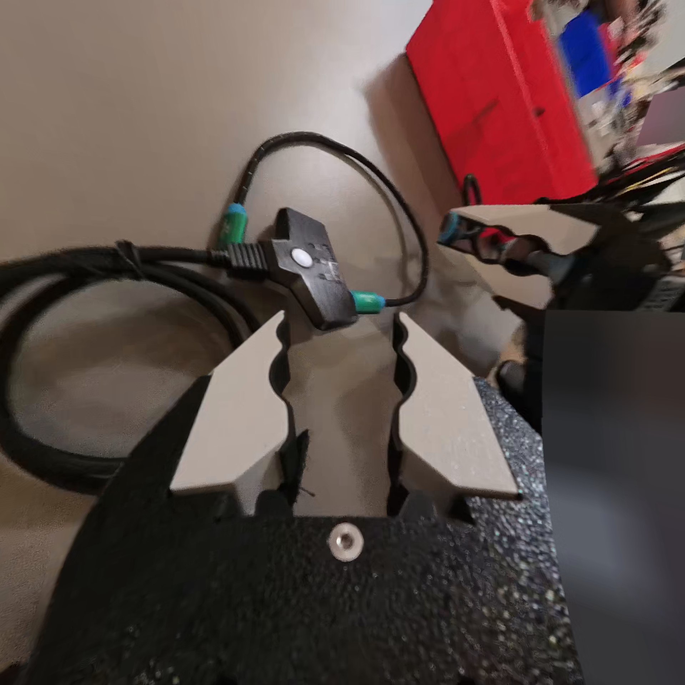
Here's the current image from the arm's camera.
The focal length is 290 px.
In the real scene, the red bin @ [500, 96] and the black HDMI switch @ [311, 267] are separated by 32 cm, point to point.
The distance from the camera to the point at [384, 483] is 24 cm.
Between the point at [24, 77] and the point at [251, 81], the object deeper in the scene is the point at [251, 81].
The z-distance from the camera to the black HDMI switch @ [311, 267] is 19 cm.
